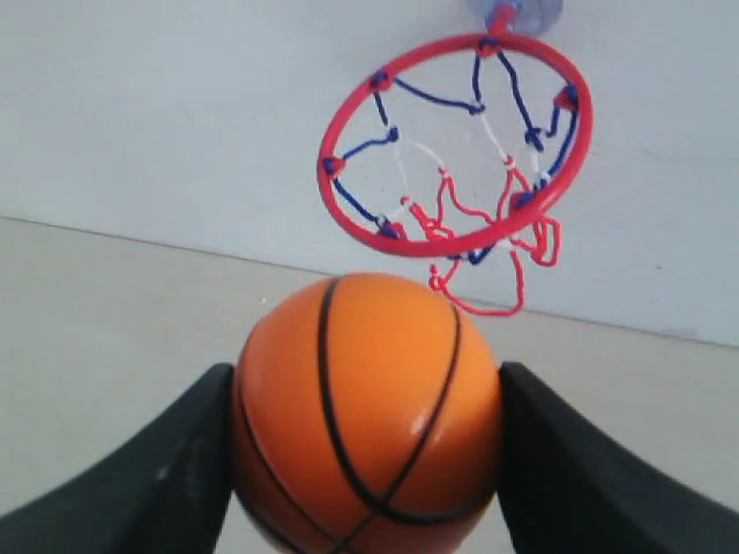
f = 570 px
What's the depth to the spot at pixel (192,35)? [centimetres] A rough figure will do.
33 centimetres from the camera.

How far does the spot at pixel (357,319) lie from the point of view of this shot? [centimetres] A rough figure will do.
Estimated at 10 centimetres.

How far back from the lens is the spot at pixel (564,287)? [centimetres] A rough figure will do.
It's about 37 centimetres away.

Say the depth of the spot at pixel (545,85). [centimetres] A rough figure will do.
The spot at pixel (545,85) sits about 25 centimetres away.

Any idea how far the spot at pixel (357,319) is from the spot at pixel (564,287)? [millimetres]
About 298 millimetres, straight-line.

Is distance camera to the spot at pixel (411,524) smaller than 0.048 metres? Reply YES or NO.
NO

